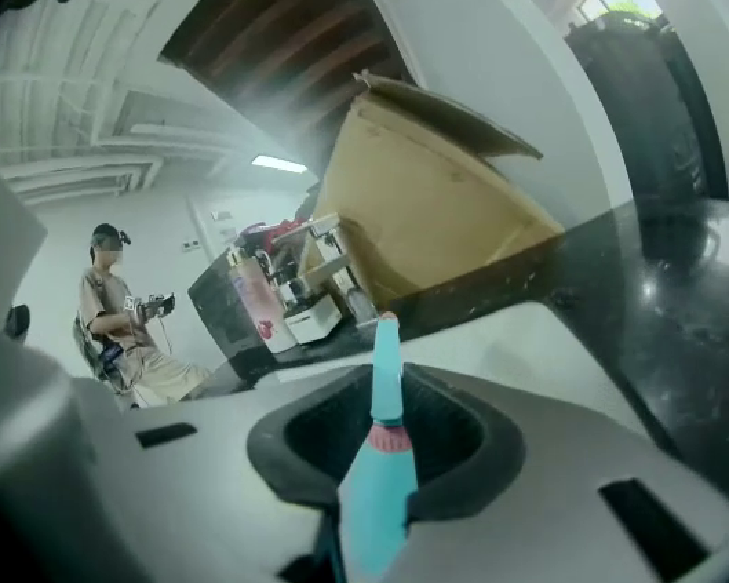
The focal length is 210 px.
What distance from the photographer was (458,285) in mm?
274

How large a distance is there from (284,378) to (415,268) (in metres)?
0.278

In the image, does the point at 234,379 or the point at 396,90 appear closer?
the point at 396,90

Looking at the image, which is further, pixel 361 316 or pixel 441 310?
pixel 361 316

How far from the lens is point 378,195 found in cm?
26.7

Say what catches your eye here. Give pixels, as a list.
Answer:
- bottle [374,480]

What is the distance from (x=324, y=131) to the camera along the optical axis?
1594 mm

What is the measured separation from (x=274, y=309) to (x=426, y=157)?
1.158 feet

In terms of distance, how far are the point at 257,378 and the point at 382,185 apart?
372mm

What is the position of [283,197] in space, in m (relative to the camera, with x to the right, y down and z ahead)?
(-1.394, -1.529, 3.190)

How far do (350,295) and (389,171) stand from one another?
17.8 centimetres

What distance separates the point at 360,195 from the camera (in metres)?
0.274

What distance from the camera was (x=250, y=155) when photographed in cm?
221.2

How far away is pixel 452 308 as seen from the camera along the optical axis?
0.234 meters

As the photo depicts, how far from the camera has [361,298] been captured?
0.295 metres

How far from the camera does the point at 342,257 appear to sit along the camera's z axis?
26.8 centimetres

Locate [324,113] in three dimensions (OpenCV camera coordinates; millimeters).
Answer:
(-369, -1430, 1340)

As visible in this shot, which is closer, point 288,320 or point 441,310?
point 441,310
